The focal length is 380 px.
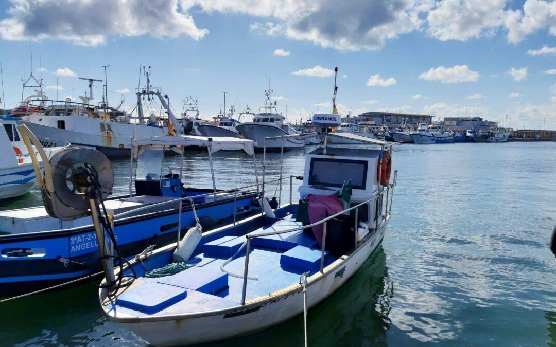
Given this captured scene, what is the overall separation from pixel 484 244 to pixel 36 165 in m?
11.9

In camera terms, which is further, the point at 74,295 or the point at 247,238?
the point at 74,295

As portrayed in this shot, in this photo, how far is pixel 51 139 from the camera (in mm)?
31953

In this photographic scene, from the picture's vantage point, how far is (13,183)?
660 inches

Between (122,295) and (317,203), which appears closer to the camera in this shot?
(122,295)

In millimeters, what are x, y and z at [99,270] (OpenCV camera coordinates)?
(-3719, 2023, 7852)

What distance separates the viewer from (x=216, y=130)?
161 feet

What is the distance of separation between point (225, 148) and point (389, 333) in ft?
21.9

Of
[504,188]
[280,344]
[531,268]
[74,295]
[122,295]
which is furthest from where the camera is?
[504,188]

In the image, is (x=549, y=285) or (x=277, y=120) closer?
(x=549, y=285)

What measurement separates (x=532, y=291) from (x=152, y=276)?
8.05 meters

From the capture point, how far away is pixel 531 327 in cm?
688

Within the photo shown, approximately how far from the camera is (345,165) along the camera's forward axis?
9016 mm

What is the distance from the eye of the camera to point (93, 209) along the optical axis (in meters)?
4.77

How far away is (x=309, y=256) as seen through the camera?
264 inches

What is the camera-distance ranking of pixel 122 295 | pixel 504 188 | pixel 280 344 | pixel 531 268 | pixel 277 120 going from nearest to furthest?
1. pixel 122 295
2. pixel 280 344
3. pixel 531 268
4. pixel 504 188
5. pixel 277 120

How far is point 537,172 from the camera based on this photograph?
100ft

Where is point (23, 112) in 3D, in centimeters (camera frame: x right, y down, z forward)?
(-2762, -666, 4106)

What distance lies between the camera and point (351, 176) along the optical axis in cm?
890

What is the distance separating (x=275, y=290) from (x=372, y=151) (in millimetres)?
4708

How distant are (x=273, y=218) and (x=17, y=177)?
13267 millimetres

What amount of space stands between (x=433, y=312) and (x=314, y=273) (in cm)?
279

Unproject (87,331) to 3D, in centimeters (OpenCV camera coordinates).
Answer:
(-316, 263, 626)
